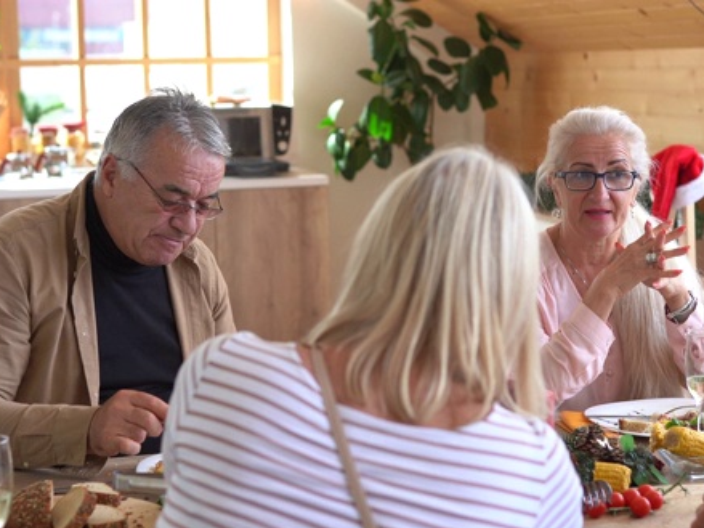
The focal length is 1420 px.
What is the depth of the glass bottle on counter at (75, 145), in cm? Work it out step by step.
Opposite edges: (74, 122), (78, 165)
Physical span: about 18.6 cm
Apparent span = sqrt((78 - 74)^2 + (165 - 122)^2) = 43 px
Distance from the camera = focal length * physical span / apparent span = 1420 * 18.6 / 43 = 614.2 cm
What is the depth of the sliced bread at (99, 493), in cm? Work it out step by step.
Opposite edges: (77, 483), (119, 505)
Physical span: about 6.8 cm
Apparent span = sqrt((119 - 77)^2 + (505 - 483)^2) = 47 px
Distance from the camera = focal length * physical span / apparent span = 1420 * 6.8 / 47 = 205.4 cm
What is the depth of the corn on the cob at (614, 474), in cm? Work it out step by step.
Opposite edges: (593, 476), (631, 476)
Physical span: about 5.7 cm
Apparent span = 631 - 593 = 38 px
Distance from the camera = focal length * physical span / apparent span = 1420 * 5.7 / 38 = 213.0 cm
